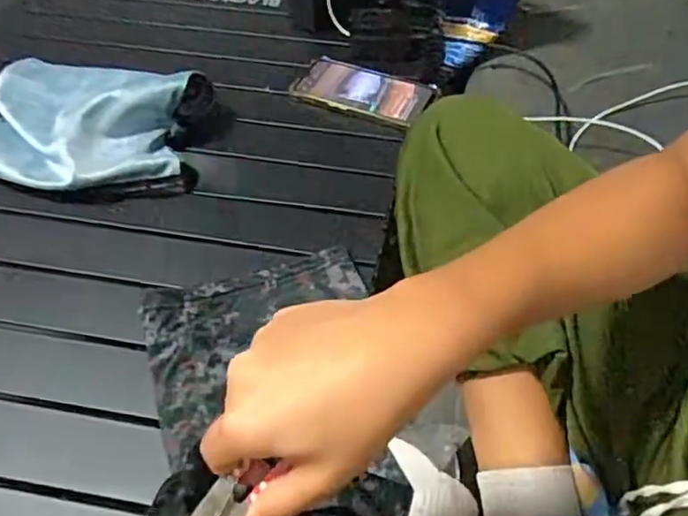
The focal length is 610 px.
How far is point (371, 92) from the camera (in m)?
0.714
